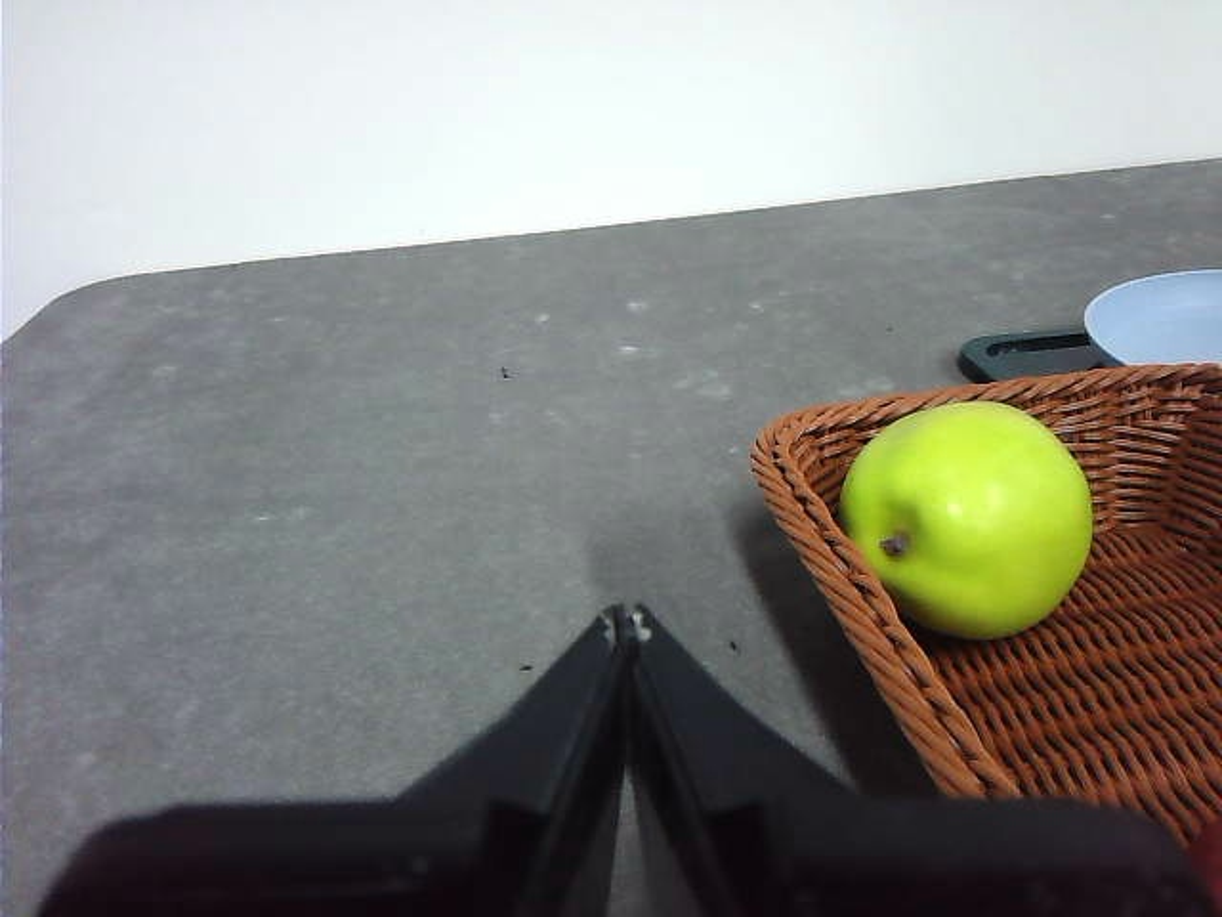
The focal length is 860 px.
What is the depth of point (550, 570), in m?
0.35
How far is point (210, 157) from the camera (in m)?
0.69
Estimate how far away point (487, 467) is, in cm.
42.6
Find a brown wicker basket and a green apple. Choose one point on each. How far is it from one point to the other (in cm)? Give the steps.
Brown wicker basket: pixel (1096, 705), depth ≈ 25.9 cm
Green apple: pixel (965, 501), depth ≈ 24.7 cm
Offset across the image ≈ 7.5 cm
Depth offset = 25.9 - 24.7 = 1.2 cm
Total distance = sqrt(offset across the image^2 + depth offset^2) = sqrt(7.5^2 + 1.2^2) = 7.6 cm
